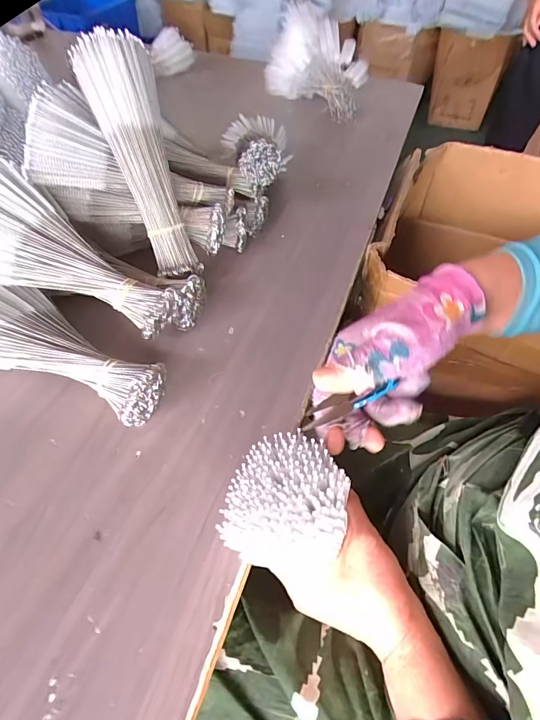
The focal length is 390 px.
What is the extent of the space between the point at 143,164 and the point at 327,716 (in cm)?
47.0

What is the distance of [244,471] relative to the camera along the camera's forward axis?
0.907 feet

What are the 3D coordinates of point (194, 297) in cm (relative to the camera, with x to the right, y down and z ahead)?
(-7.5, -6.2, 39.2)

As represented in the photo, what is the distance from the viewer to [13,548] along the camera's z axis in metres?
0.274

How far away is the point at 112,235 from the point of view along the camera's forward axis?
459 millimetres

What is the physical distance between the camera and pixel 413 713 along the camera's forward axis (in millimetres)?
226

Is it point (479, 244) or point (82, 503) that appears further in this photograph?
point (479, 244)

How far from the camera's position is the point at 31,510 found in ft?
0.957

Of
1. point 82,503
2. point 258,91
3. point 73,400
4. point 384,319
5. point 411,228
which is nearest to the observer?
point 384,319

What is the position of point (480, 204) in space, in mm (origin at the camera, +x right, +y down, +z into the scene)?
(350, -258, 654)

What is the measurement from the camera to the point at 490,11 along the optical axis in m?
1.939

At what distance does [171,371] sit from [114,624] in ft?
0.661

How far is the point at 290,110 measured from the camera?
32.45 inches

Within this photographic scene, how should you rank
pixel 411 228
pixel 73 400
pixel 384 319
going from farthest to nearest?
1. pixel 411 228
2. pixel 73 400
3. pixel 384 319

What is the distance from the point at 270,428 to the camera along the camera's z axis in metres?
0.341

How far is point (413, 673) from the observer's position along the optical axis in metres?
0.237

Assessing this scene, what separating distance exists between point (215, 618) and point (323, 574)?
7.5 centimetres

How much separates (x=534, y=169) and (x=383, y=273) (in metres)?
0.355

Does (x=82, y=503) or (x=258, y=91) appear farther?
(x=258, y=91)

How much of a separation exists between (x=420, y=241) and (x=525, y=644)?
0.742 meters

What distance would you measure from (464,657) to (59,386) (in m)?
0.365

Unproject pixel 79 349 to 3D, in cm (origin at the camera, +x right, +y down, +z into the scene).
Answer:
(-16.3, -0.9, 33.7)
